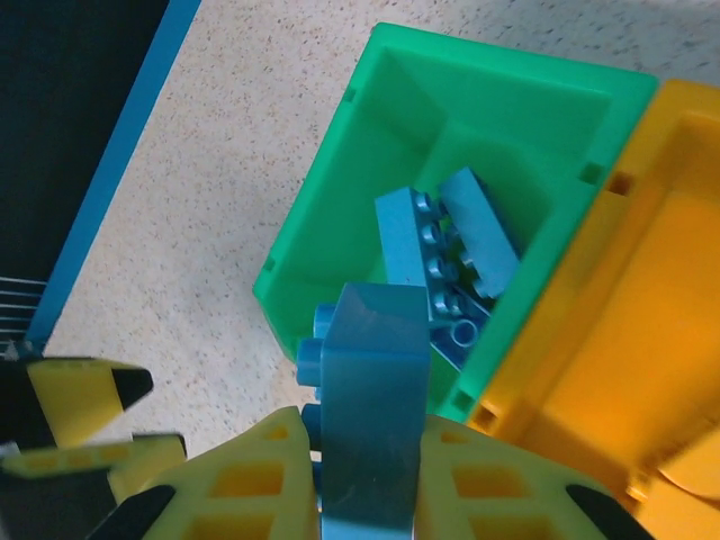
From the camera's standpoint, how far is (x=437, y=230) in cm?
20.7

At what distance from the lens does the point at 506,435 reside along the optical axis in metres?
0.170

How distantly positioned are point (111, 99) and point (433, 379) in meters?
0.475

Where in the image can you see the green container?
(338, 192)

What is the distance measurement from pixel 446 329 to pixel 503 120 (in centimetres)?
10.5

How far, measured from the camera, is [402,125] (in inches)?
8.89

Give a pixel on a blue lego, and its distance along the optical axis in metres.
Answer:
(371, 383), 0.075 metres

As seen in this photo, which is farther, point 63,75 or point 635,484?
point 63,75

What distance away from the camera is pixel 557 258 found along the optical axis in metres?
0.146

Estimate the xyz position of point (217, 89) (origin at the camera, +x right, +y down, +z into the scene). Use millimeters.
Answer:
(-128, -164, 388)

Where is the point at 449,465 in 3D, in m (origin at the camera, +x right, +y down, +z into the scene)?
(0.014, 0.030, 0.069)

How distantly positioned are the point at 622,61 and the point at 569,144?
56mm

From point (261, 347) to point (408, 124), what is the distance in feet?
0.612

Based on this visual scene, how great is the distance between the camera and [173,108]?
1.384 feet

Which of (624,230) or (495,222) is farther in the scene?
(495,222)

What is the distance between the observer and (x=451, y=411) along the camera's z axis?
15.9 centimetres

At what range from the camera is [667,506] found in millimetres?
156

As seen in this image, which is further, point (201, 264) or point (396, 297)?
point (201, 264)

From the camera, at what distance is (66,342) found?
475 millimetres
